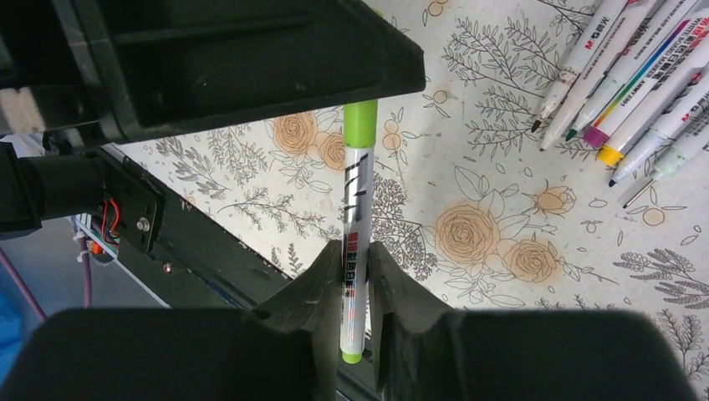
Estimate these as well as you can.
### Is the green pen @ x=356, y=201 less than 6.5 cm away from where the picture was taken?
No

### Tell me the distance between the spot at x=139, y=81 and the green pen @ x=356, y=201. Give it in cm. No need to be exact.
7 cm

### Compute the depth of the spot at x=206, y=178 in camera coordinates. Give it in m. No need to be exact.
0.33 m

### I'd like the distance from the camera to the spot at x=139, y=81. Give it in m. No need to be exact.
0.09 m

